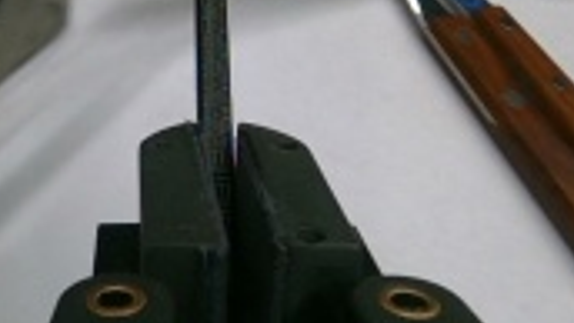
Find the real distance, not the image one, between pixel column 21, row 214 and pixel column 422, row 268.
~10.7 centimeters
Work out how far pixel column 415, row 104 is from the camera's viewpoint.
~23.6 centimeters
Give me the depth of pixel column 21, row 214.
~18.1 centimeters
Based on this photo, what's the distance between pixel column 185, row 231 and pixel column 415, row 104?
~16.6 centimeters
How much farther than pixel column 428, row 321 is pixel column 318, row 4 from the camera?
~17.8 centimeters
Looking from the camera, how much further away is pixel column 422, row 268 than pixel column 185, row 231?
~12.4 centimeters
